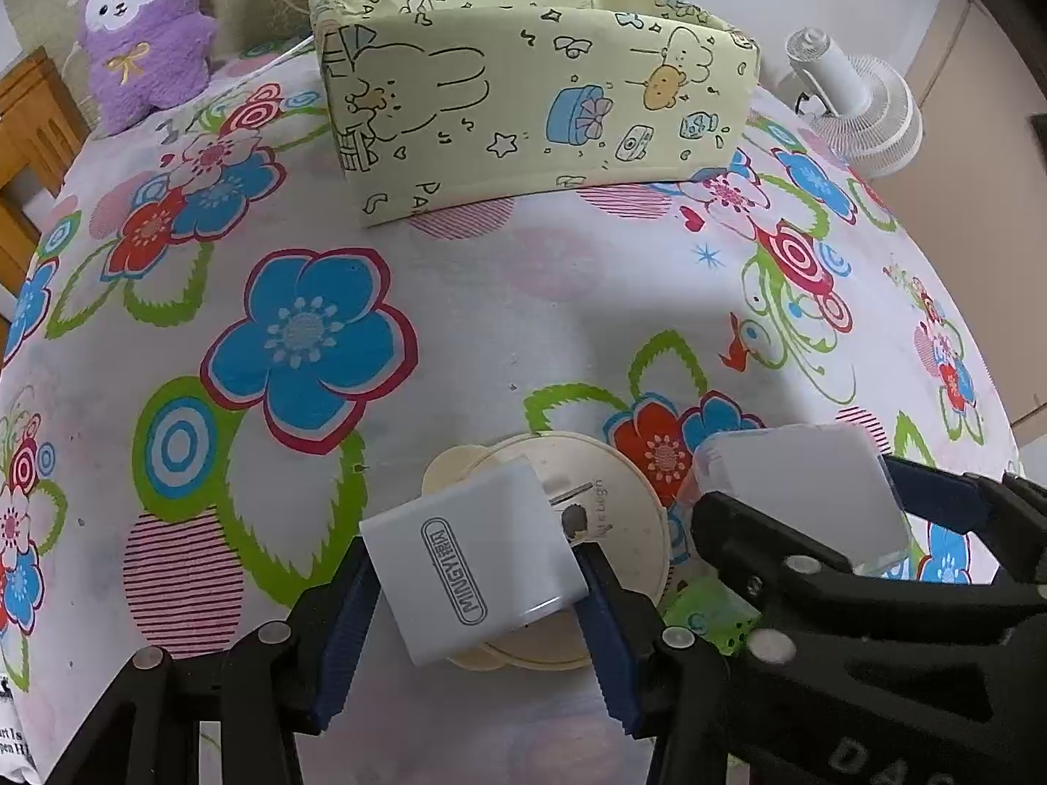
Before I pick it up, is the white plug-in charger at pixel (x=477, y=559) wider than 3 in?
No.

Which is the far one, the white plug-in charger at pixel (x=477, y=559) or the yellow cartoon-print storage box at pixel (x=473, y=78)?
The yellow cartoon-print storage box.

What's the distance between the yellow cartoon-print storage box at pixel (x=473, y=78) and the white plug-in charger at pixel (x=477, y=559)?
0.157 m.

